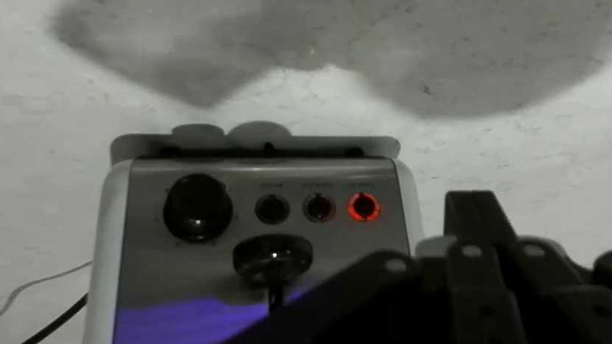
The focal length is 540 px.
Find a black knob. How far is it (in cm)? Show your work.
Location: (199, 208)
Opposite edges: (164, 207), (232, 207)
Span in pixels = 232 - 164 = 68 px
Real span ≈ 2.9 cm
Distance = focal length × real span / span in pixels = 540 × 2.9 / 68 = 23.0 cm
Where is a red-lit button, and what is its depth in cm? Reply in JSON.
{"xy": [363, 205], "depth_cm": 27.8}
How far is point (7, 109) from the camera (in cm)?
25.0
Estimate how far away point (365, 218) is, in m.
0.27
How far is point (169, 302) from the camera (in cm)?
23.1
